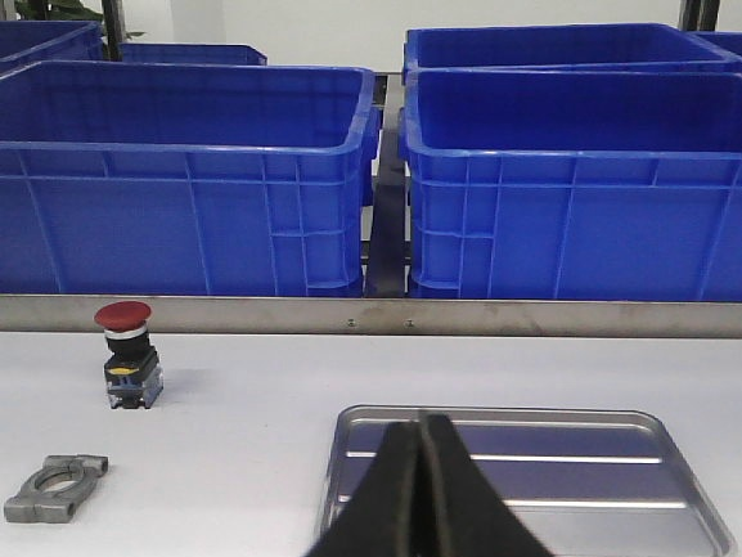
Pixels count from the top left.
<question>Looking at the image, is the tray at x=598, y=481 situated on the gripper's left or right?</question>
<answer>Right.</answer>
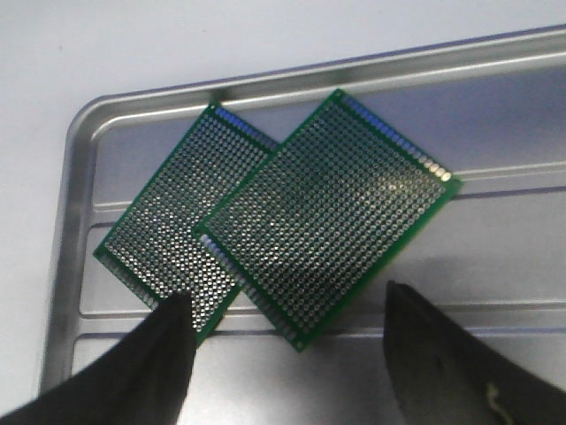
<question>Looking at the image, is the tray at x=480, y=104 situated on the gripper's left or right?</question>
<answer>Right.</answer>
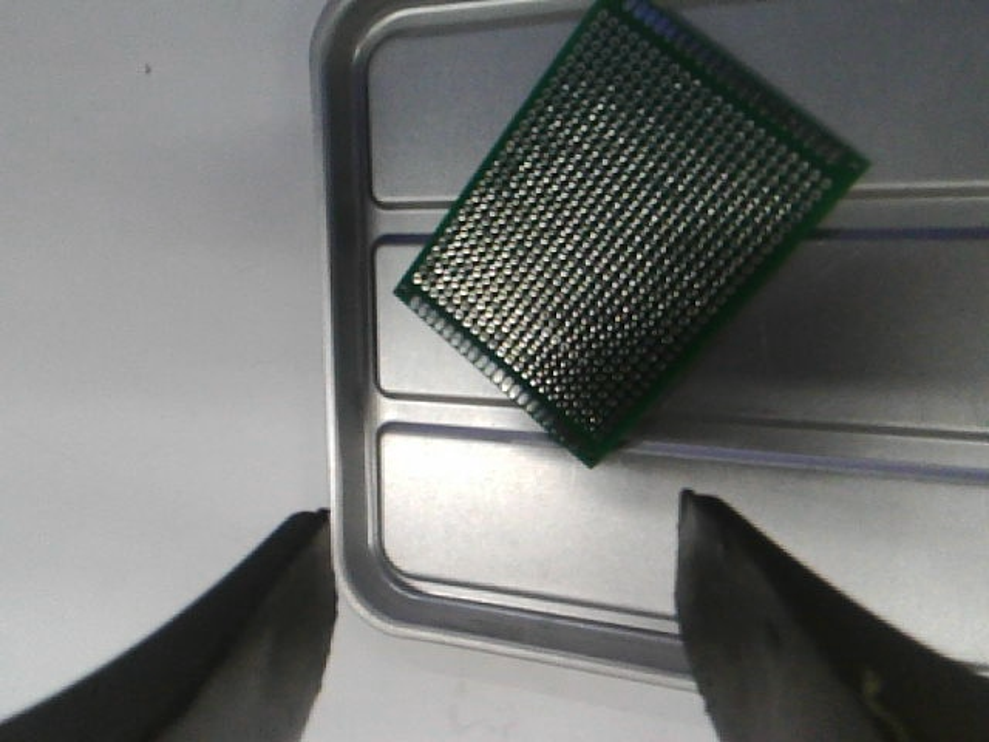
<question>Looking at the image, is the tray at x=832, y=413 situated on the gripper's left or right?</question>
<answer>Right.</answer>
